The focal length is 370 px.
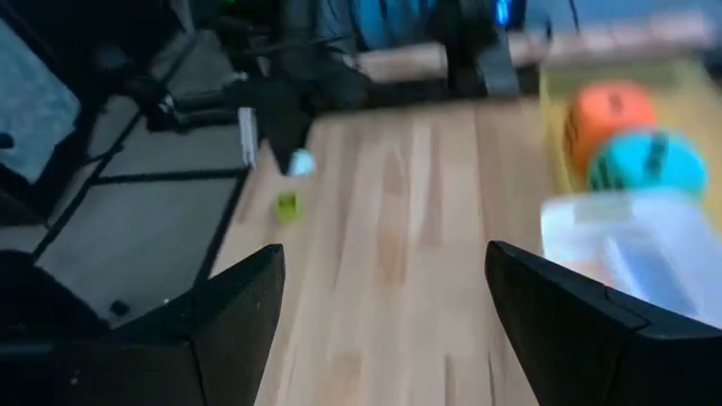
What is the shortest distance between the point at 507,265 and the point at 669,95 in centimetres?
55.7

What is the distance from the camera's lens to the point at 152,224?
1.818 metres

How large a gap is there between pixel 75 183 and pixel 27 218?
30.1 cm

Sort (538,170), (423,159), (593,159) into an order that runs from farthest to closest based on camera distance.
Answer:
(423,159), (538,170), (593,159)

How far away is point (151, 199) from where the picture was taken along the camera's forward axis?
6.383ft

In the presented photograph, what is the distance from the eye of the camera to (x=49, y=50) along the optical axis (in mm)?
2287

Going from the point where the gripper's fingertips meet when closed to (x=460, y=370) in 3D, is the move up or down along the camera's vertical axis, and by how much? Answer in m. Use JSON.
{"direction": "down", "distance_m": 0.154}

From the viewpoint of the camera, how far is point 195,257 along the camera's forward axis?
1.802 ft

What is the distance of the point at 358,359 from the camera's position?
0.401 metres

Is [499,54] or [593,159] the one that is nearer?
[593,159]

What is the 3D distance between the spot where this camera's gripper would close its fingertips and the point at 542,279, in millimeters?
42

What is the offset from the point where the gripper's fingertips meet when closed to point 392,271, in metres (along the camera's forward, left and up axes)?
(0.349, -0.031, -0.069)

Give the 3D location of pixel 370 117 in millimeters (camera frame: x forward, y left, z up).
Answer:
(652, -21, 147)

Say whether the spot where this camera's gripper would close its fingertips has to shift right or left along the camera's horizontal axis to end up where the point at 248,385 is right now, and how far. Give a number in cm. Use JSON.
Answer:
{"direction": "left", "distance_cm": 3.4}

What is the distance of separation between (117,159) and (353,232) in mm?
2309

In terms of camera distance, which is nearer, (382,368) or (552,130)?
(382,368)

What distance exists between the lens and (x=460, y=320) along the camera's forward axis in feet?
1.320

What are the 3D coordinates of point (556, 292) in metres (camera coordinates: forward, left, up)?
(0.075, -0.041, -0.019)

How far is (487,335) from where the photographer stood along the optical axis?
38.7 centimetres

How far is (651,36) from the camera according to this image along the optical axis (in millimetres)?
606

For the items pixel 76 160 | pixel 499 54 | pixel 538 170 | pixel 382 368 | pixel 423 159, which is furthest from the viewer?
pixel 76 160

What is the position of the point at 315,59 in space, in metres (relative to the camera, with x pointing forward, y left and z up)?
(0.395, 0.046, 0.152)

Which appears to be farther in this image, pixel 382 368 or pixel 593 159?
pixel 593 159

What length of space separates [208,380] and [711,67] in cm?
73.4

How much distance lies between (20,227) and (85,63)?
1194 mm

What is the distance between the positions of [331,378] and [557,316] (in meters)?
0.368

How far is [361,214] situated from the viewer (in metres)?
0.522
